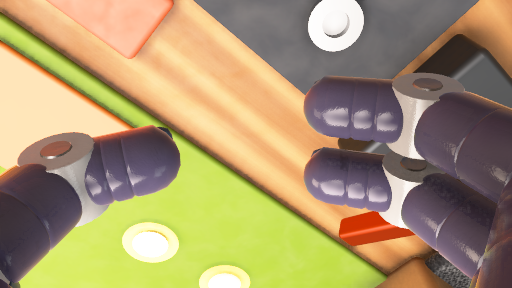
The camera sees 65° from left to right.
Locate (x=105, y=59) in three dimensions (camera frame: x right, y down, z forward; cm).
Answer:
(-16.0, -9.0, 42.7)

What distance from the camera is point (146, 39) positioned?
0.41 meters

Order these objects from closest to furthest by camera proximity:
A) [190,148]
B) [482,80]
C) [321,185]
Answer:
[321,185], [482,80], [190,148]

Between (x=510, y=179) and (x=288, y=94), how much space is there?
1.285ft

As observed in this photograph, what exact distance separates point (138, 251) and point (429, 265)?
41.6 cm

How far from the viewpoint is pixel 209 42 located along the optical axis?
0.42 m

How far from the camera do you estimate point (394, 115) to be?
0.10m

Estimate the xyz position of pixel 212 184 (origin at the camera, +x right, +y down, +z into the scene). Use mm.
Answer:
(-54, 51, 503)

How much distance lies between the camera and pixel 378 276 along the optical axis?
0.61m

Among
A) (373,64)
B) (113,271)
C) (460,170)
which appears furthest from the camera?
(113,271)

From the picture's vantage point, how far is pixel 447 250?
0.307 feet

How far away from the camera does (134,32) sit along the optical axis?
0.40 meters

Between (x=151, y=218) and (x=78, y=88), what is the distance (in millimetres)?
193

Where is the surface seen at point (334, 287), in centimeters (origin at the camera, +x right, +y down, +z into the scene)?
(12.1, 22.1, 61.8)

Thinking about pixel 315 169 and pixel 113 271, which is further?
pixel 113 271

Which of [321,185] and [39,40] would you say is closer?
[321,185]

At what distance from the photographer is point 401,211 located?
0.344 feet

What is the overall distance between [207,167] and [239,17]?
18.2cm

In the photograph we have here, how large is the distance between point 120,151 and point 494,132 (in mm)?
84

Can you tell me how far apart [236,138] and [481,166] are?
1.355 ft

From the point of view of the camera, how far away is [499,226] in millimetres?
62

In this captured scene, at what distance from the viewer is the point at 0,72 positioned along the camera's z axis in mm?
404

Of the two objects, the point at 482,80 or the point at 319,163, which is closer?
the point at 319,163
